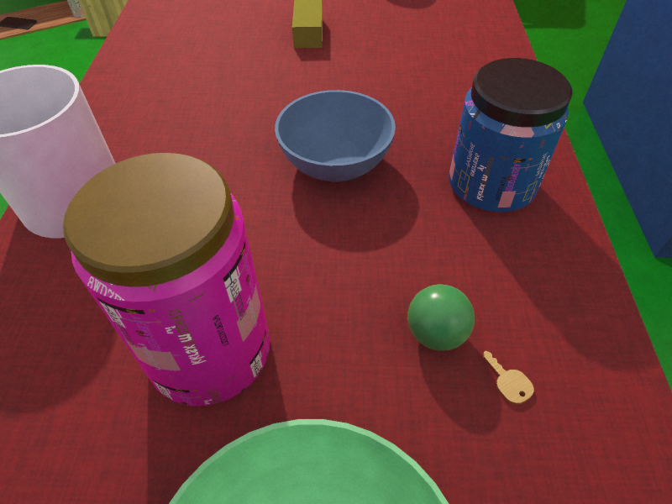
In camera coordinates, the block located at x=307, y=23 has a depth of 60.4cm.
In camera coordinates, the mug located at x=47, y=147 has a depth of 37.1cm.
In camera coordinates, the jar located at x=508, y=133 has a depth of 37.8cm.
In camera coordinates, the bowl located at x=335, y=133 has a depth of 50.5cm.
